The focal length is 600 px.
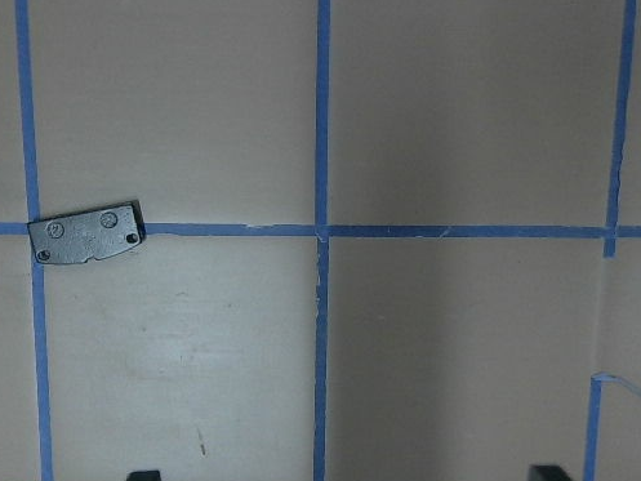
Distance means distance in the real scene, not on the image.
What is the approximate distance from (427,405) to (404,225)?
0.161 meters

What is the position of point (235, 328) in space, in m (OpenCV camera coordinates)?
(-0.073, 0.075, 0.509)

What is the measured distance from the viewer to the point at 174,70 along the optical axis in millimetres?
484

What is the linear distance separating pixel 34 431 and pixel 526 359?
43.6 cm

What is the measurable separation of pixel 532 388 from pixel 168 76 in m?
0.406

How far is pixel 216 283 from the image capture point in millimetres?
503

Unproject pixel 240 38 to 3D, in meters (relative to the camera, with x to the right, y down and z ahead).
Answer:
(-0.064, -0.162, 0.484)

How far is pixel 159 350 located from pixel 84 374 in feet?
0.227

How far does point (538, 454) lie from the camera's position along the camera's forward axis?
0.533m

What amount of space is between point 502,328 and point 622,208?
140mm

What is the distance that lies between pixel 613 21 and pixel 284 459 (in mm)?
457

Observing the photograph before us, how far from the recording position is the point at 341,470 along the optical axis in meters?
0.526

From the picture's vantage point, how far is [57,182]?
48.9cm

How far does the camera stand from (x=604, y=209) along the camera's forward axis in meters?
0.512

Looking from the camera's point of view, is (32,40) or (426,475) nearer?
(32,40)

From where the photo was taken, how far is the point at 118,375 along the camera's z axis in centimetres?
50.8

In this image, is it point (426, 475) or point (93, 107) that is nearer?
point (93, 107)

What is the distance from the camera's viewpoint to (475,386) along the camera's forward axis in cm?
52.4

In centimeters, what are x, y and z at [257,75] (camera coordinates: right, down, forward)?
(-5.1, -13.3, 48.7)

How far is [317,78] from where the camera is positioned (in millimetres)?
490
